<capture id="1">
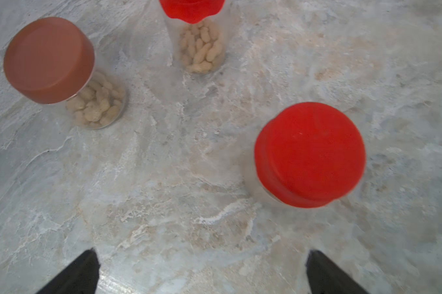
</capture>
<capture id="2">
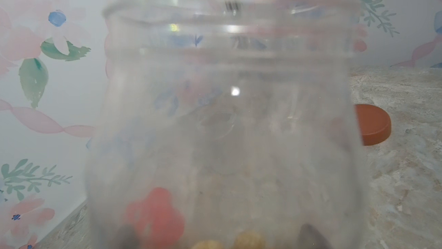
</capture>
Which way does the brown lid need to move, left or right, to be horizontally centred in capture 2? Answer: left
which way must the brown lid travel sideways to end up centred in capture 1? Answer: right
